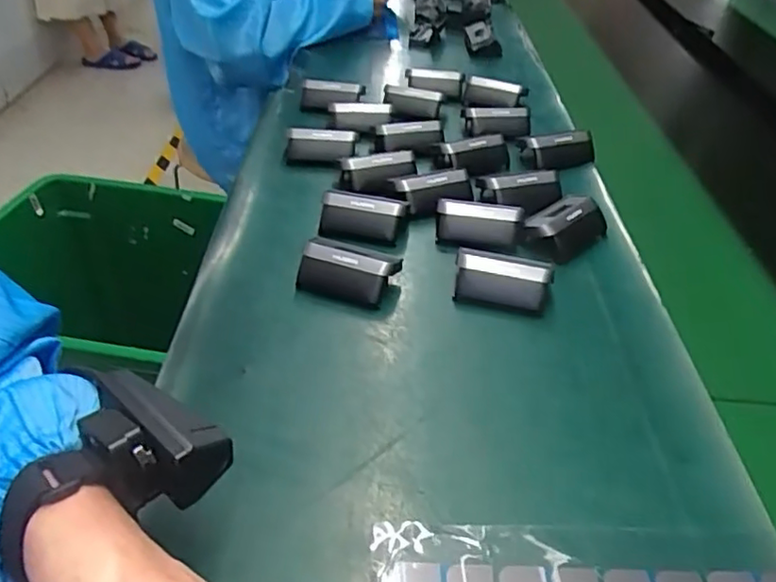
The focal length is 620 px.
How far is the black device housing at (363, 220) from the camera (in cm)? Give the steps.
Endpoints: (321, 208), (402, 221)
Physical size ≈ 6.9 cm
Size in the image = sqrt((402 - 321)^2 + (221 - 208)^2) = 82 px
Depth = focal length * physical size / size in the image = 620 * 6.9 / 82 = 52.2 cm
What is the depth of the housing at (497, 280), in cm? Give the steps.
Endpoints: (456, 273), (548, 287)
Physical size ≈ 7.1 cm
Size in the image = sqrt((548 - 456)^2 + (287 - 273)^2) = 93 px
Depth = focal length * physical size / size in the image = 620 * 7.1 / 93 = 47.3 cm
